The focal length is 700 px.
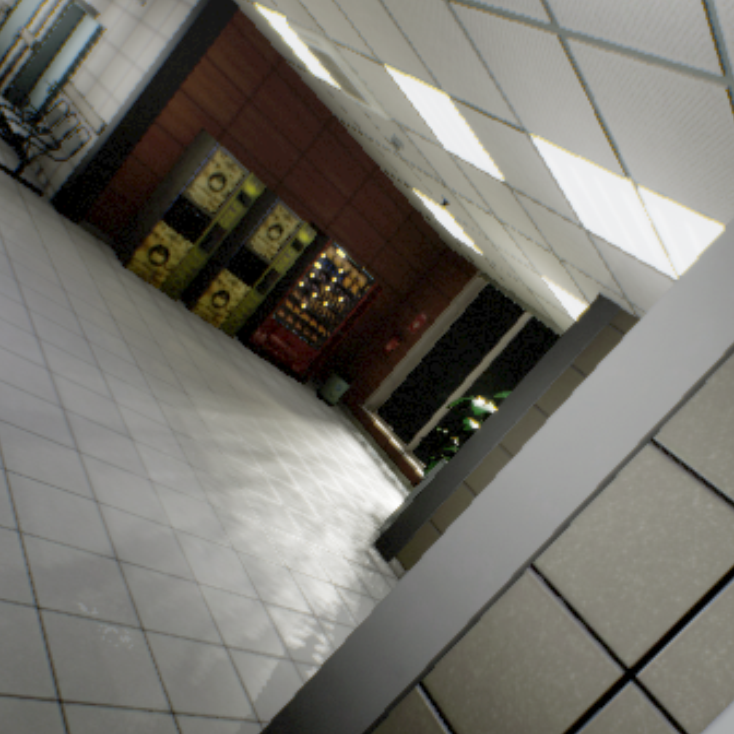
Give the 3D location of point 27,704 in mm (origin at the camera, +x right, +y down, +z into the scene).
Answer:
(-1200, 1210, 2455)

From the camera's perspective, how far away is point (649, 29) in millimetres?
2774

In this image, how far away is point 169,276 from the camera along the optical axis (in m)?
9.83

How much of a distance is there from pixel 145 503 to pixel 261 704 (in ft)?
5.15

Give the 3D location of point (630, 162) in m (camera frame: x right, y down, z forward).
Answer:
(1.41, -1.05, 3.82)

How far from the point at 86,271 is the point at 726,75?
6.94 meters

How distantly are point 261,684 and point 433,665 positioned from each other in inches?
72.3

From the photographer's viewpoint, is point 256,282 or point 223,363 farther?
point 256,282

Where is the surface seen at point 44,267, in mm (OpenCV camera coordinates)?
(-2949, -828, 7189)

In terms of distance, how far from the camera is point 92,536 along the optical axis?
12.1ft

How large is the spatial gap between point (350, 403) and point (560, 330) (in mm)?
3915

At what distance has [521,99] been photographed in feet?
14.4

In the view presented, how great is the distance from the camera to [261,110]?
1018 cm

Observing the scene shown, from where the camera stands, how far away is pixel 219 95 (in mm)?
9874

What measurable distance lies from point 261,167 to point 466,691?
31.1 ft

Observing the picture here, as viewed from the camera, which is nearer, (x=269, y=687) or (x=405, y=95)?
(x=269, y=687)

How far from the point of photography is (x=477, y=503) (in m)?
2.15

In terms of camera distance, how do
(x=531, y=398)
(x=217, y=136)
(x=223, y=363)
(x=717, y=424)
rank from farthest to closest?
(x=217, y=136), (x=223, y=363), (x=531, y=398), (x=717, y=424)

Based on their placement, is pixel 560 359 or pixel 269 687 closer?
pixel 269 687

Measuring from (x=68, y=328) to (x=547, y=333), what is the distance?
6732mm

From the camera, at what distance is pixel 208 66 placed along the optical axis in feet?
31.7

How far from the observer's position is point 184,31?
9440mm

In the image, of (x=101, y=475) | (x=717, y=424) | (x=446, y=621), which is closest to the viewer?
(x=717, y=424)
